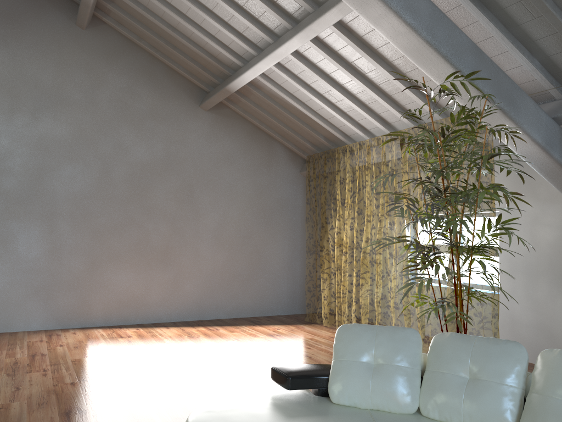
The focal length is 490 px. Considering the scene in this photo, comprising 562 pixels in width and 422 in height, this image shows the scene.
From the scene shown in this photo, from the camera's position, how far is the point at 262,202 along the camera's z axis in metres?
7.90

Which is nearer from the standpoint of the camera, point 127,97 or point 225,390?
point 225,390

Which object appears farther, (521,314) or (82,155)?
(82,155)

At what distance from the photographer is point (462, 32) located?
377 cm

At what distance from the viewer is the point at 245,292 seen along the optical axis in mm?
7698

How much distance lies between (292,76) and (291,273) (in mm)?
3426

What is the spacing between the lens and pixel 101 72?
6824 millimetres

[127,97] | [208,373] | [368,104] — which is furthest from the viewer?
[127,97]

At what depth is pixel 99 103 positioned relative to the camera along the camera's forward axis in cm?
679

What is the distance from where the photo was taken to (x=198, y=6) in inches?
214

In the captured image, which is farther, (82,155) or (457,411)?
(82,155)

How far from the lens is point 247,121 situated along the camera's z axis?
7838 mm

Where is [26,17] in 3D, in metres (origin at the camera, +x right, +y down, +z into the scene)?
(-3.36, -2.55, 6.42)

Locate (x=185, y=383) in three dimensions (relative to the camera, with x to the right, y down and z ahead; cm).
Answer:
(-82, 148, 417)

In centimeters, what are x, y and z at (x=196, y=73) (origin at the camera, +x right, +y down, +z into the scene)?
(-123, -200, 710)

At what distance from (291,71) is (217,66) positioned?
1145 millimetres

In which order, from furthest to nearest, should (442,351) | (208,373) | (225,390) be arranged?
1. (208,373)
2. (225,390)
3. (442,351)

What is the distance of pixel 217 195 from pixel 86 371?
3.61 m

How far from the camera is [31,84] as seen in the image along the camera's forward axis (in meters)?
6.41

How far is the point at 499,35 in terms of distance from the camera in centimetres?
394

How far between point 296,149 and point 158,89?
2.31 m

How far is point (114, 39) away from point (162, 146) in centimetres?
163

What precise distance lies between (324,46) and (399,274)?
10.5 metres
